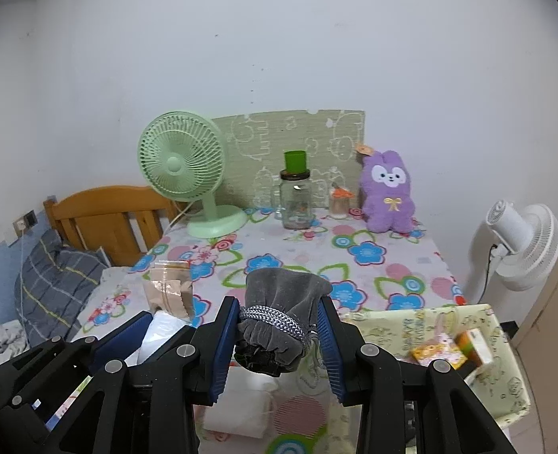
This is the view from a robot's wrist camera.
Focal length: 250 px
nearer item, pixel (163, 270) vs pixel (326, 57):
Pixel (163, 270)
Distance (pixel (101, 125), pixel (439, 178)):
116.6cm
far object pixel (264, 79) vs pixel (101, 125):
Pixel (101, 125)
nearest pick (pixel (407, 57), pixel (439, 178)):
Pixel (407, 57)
